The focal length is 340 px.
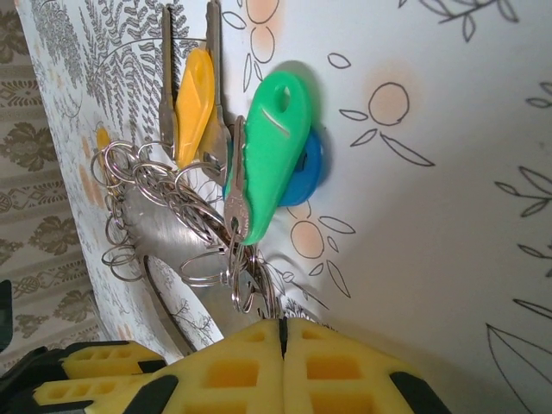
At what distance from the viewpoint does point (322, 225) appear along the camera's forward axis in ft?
0.28

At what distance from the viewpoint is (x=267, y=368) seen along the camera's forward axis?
0.07 m

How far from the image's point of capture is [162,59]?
0.419 ft

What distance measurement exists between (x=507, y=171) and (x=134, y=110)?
162 mm

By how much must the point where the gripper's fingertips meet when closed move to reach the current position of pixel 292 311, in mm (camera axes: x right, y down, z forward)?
(3, -2, 13)

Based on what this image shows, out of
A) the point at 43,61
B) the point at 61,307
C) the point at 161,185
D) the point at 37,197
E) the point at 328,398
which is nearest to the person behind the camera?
the point at 328,398

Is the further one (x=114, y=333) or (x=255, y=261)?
(x=114, y=333)

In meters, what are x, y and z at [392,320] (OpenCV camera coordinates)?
(0.026, 0.026, 0.076)

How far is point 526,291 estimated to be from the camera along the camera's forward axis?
5.3cm

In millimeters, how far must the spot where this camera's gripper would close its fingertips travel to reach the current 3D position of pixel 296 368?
29

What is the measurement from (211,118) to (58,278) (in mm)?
571

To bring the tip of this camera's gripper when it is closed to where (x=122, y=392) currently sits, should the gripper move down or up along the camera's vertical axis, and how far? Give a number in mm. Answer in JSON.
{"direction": "down", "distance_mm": 62}

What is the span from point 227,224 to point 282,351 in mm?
45

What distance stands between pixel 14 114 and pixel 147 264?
377 mm

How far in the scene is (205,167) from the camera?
12.0cm

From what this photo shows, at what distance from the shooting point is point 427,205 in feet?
0.20

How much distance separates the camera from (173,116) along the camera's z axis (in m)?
0.13

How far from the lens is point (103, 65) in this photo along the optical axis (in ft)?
0.61

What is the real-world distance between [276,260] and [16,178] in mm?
515

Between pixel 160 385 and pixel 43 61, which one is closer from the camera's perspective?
pixel 160 385

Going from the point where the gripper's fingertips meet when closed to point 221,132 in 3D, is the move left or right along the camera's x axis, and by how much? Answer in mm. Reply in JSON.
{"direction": "left", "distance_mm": 19}

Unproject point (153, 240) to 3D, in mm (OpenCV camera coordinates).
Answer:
(-73, 19, 195)

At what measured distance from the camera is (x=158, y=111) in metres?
0.14

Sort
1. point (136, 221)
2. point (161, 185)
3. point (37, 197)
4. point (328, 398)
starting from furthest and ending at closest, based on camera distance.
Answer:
point (37, 197)
point (136, 221)
point (161, 185)
point (328, 398)

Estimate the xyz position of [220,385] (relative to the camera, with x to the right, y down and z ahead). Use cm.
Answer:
(-1.2, 3.8, 7.1)

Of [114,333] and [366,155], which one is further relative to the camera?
[114,333]
